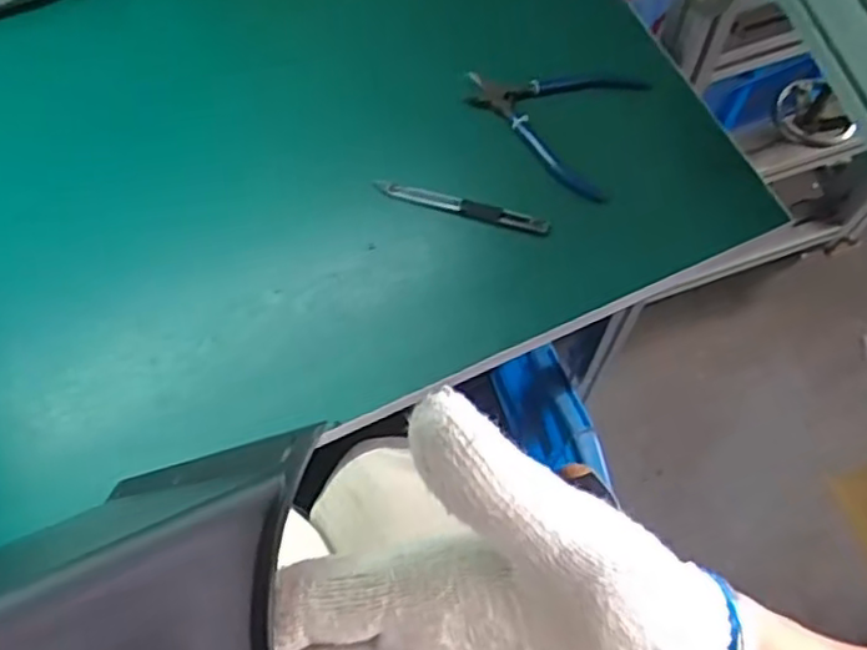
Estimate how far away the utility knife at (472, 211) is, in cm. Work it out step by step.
Opposite edges: (374, 185), (550, 229)
Physical size across the view ≈ 14.1 cm
Apparent size = sqrt((550 - 374)^2 + (229 - 185)^2) = 181 px
Focal length ≈ 790 px
Depth = focal length * physical size / apparent size = 790 * 14.1 / 181 = 61.5 cm
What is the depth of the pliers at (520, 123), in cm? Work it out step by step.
Opposite edges: (474, 86), (651, 86)
Physical size across the view ≈ 14.3 cm
Apparent size = 651 - 474 = 177 px
Depth = focal length * physical size / apparent size = 790 * 14.3 / 177 = 63.8 cm
